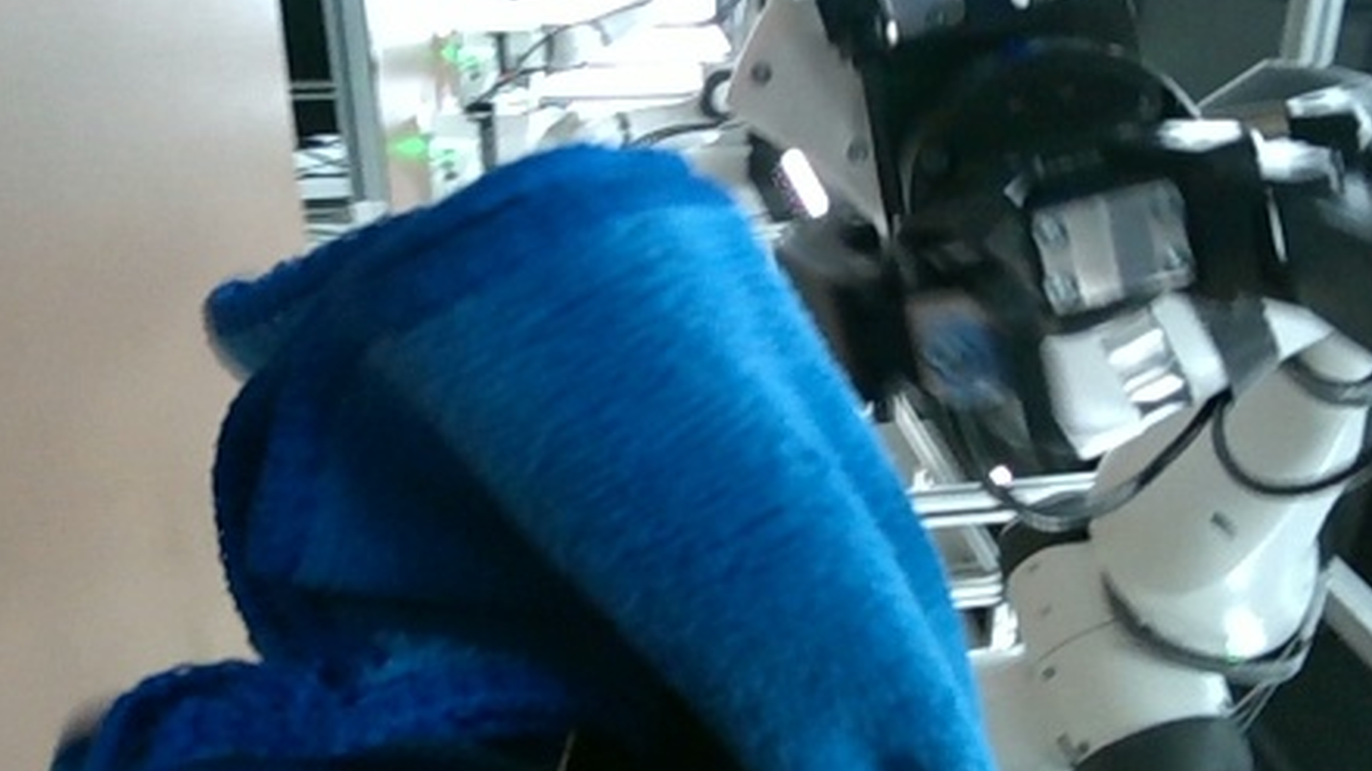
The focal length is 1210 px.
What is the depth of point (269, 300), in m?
0.139
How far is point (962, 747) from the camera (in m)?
0.112
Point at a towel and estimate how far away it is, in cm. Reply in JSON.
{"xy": [552, 477], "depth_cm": 12.0}
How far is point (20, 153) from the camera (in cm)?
59.4
